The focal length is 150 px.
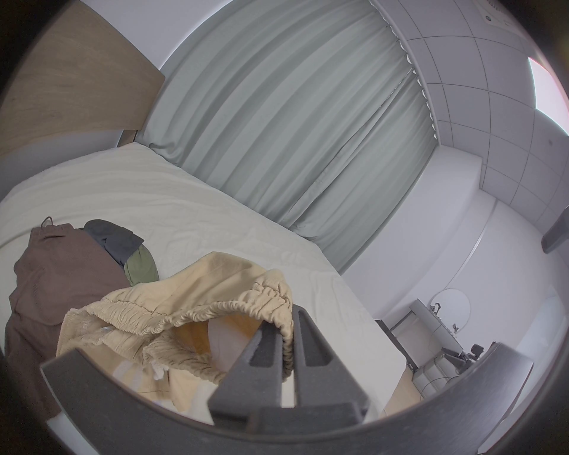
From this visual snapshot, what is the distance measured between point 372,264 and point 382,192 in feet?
3.302

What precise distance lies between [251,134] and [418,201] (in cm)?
231.3

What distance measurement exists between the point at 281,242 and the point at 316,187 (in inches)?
24.81

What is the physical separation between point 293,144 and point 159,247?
3.742 ft

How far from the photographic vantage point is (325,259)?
5.059 ft

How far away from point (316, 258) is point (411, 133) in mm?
1946

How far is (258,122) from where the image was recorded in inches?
37.92

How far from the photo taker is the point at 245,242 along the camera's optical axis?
2.428 feet

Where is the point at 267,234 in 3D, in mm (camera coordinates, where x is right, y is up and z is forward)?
(-116, -42, 1036)

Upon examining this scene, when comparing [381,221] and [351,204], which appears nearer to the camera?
[351,204]

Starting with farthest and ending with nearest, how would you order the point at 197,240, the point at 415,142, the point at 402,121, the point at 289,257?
the point at 415,142 → the point at 402,121 → the point at 289,257 → the point at 197,240

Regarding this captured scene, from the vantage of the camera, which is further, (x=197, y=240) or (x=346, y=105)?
(x=346, y=105)

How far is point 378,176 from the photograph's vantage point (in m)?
1.541

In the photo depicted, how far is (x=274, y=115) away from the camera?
0.981 m

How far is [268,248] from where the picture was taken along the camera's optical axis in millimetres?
862

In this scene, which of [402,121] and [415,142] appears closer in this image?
[402,121]

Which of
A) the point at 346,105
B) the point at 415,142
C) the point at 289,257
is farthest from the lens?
the point at 415,142

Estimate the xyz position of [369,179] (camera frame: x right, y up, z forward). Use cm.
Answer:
(93.6, 53.3, 152.1)

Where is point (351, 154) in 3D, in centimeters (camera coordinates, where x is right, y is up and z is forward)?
(61.0, 67.6, 125.8)

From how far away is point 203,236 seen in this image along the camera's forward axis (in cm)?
54.7

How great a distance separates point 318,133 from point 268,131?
419 millimetres

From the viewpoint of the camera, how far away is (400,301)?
5.809ft

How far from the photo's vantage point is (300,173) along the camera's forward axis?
1295 millimetres
